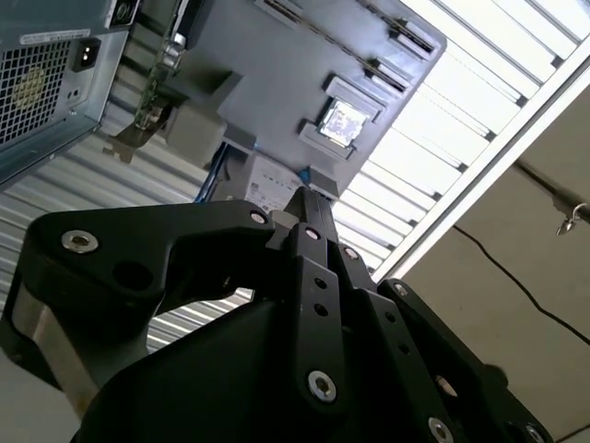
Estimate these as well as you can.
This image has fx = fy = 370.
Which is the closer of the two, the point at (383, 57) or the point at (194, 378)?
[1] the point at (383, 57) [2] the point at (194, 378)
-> 2
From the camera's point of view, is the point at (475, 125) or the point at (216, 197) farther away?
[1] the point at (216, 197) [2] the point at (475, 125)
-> 2
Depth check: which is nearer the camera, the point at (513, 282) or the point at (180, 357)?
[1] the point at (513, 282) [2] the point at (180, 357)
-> 2
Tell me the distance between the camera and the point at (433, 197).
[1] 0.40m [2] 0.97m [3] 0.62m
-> 1
